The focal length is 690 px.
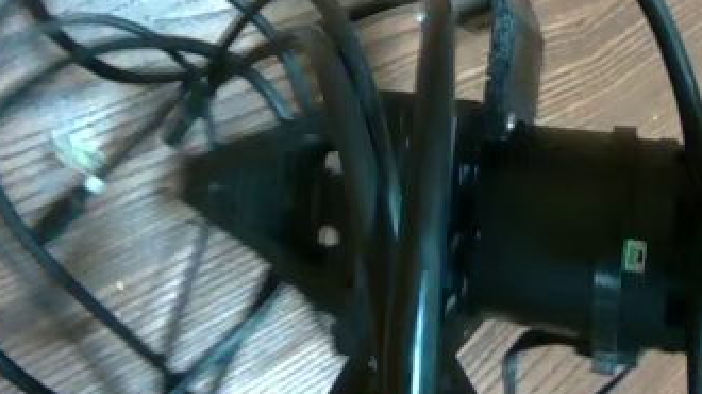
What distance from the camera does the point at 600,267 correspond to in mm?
164

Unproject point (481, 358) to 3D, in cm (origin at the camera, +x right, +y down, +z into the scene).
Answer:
(6.3, 7.6, 33.1)

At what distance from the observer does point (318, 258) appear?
0.206 meters

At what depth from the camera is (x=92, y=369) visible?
26.1 centimetres

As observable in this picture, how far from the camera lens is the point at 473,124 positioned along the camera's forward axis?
6.85 inches

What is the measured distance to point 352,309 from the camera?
0.184 metres

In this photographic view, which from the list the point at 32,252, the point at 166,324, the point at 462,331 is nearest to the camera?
the point at 462,331

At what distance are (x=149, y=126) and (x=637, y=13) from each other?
0.867ft

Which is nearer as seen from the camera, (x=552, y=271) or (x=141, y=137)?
(x=552, y=271)

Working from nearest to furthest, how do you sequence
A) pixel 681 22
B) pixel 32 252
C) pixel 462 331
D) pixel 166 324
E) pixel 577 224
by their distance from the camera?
pixel 577 224, pixel 462 331, pixel 32 252, pixel 166 324, pixel 681 22

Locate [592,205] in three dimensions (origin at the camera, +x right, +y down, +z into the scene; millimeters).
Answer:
(59, 2, 166)

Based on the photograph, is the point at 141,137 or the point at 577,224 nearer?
the point at 577,224

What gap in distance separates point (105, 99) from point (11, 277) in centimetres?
6.8

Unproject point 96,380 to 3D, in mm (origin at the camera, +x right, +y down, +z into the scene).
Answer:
(-90, 64, 262)

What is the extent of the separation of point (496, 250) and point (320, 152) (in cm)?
6.1

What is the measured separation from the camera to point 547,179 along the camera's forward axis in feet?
0.562

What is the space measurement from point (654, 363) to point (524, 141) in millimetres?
259

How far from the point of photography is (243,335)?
0.929 feet

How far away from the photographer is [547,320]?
17.8 centimetres

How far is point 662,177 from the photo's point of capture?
6.47 inches

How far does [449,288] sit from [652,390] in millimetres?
260

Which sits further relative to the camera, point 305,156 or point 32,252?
point 32,252

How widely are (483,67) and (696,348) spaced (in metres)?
0.190
